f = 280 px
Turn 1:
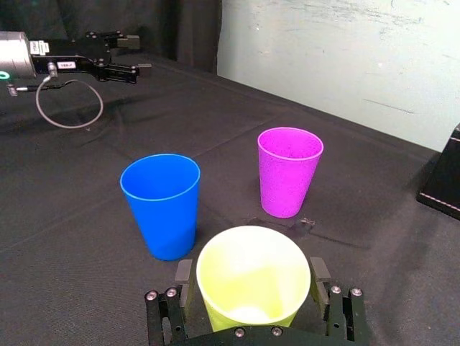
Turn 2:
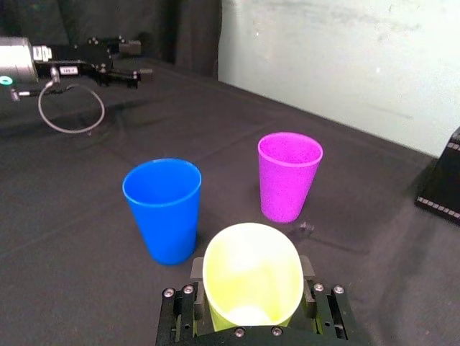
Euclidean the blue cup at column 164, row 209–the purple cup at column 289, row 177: 0.119 metres
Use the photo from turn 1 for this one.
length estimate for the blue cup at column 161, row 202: 0.094 metres
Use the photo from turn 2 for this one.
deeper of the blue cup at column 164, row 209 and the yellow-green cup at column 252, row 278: the blue cup
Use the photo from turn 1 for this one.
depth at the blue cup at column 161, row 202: 0.208 metres
